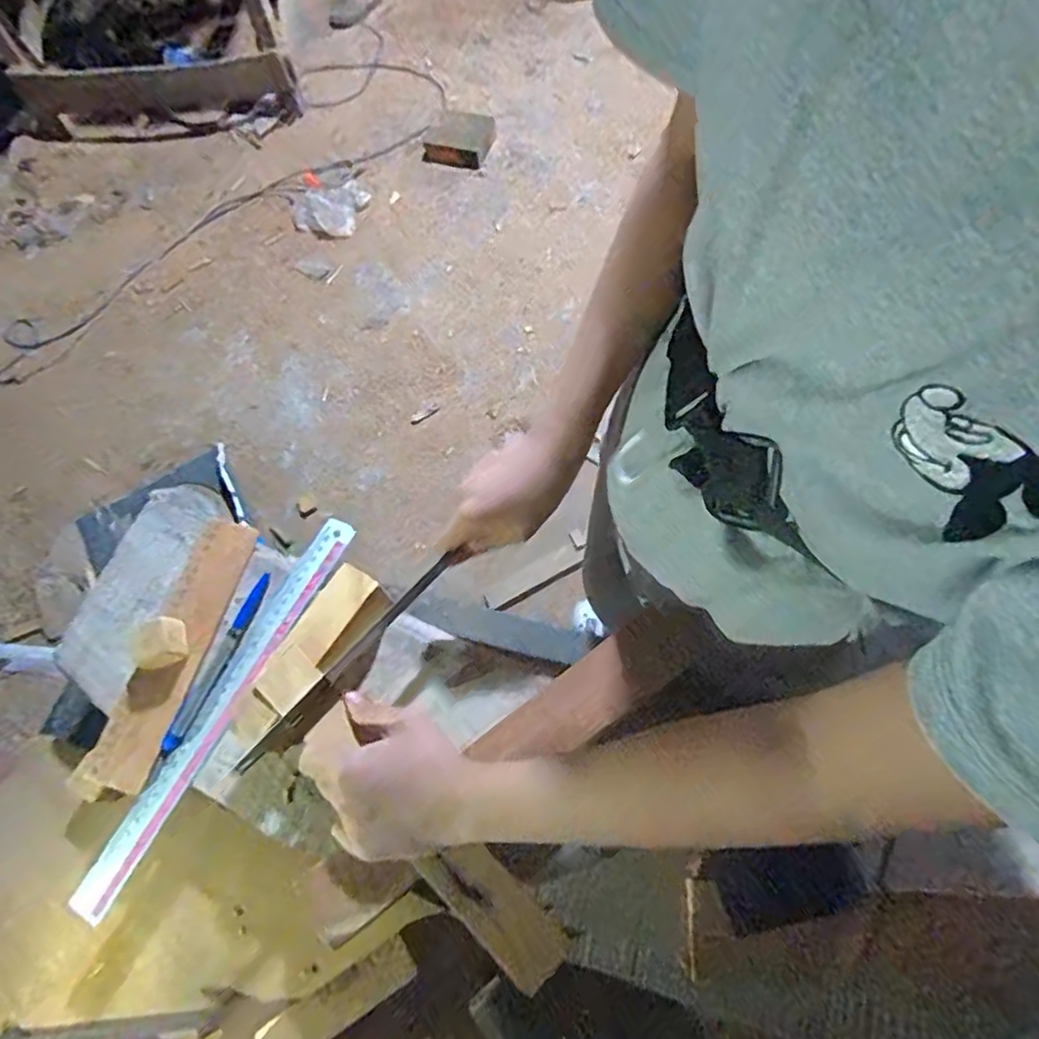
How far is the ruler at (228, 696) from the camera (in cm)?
48.2
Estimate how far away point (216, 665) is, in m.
0.483
